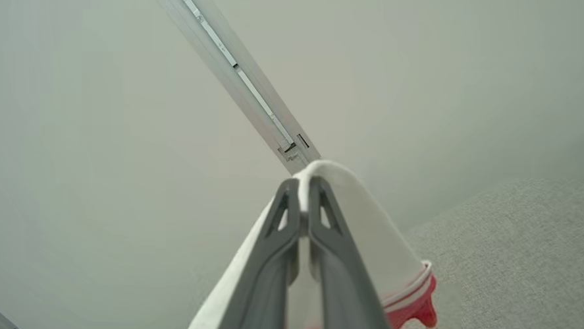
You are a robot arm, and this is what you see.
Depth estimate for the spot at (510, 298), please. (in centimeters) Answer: The spot at (510, 298) has a depth from the camera of 27.0 centimeters.
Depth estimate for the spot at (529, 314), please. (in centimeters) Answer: The spot at (529, 314) has a depth from the camera of 25.0 centimeters.
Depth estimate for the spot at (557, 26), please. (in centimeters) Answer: The spot at (557, 26) has a depth from the camera of 56.1 centimeters.
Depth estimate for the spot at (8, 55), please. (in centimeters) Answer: The spot at (8, 55) has a depth from the camera of 66.9 centimeters.
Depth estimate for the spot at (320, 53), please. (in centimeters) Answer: The spot at (320, 53) has a depth from the camera of 62.1 centimeters.
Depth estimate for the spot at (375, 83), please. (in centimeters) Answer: The spot at (375, 83) has a depth from the camera of 62.8 centimeters.
